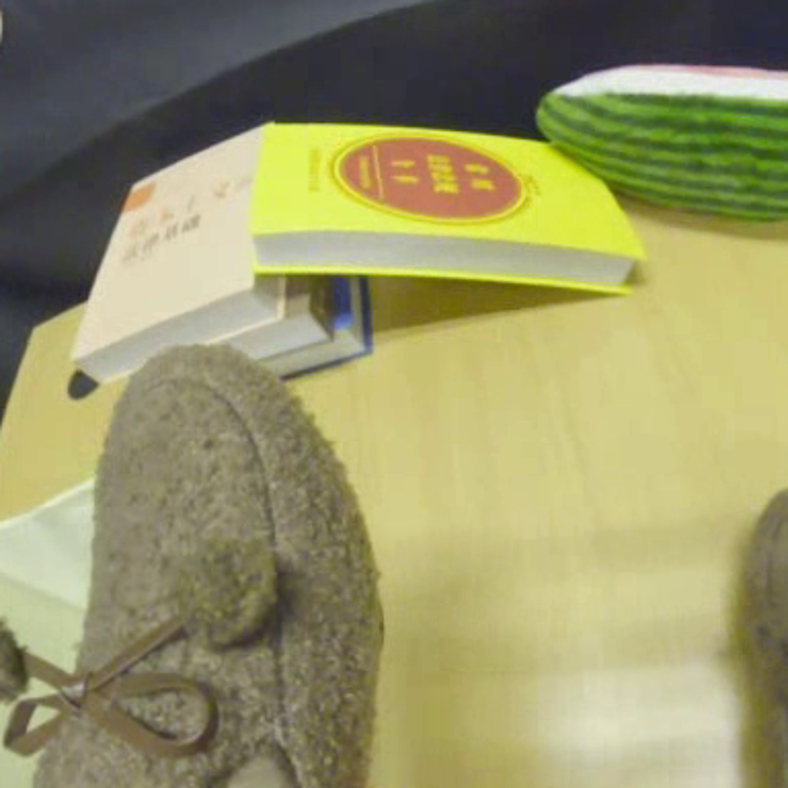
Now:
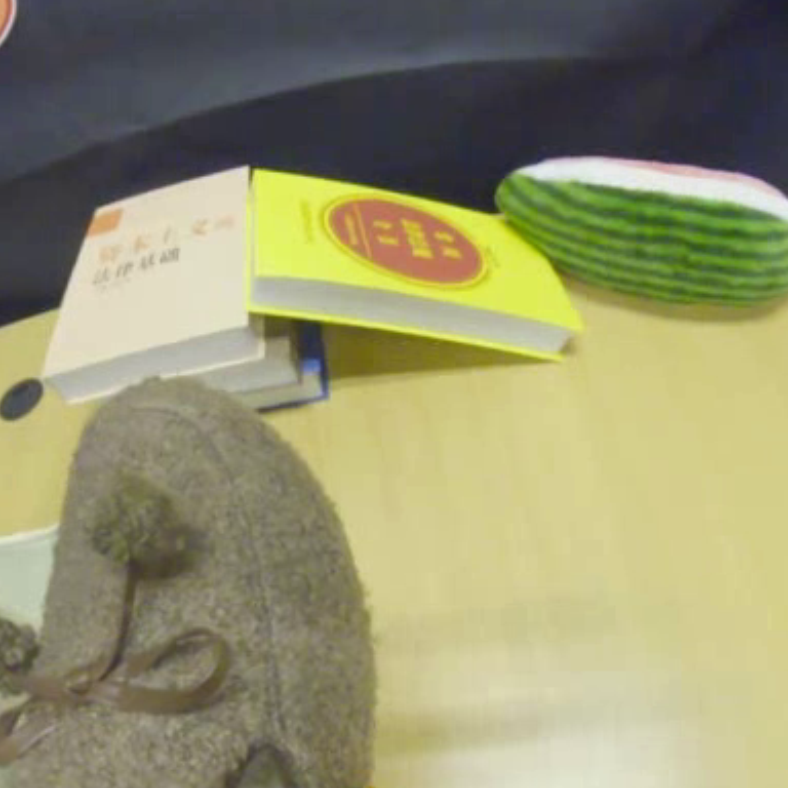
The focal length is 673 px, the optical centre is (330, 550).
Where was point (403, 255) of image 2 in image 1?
[424, 193]
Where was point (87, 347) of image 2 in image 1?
[115, 324]
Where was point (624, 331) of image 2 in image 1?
[701, 256]
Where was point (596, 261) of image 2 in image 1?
[655, 179]
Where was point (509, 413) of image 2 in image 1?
[568, 356]
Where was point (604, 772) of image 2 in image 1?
[649, 775]
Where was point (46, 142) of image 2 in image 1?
[74, 126]
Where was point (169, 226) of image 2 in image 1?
[193, 193]
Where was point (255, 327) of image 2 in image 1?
[270, 288]
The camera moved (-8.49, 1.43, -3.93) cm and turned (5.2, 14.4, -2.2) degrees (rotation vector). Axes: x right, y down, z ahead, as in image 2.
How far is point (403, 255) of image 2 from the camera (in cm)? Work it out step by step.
Match in image 1: (424, 193)
Lens distortion: too large to triangulate
Depth by eye ≈ 47.8 cm
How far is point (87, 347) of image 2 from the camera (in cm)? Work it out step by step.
Match in image 1: (115, 324)
Lens distortion: too large to triangulate
Depth by eye ≈ 46.1 cm
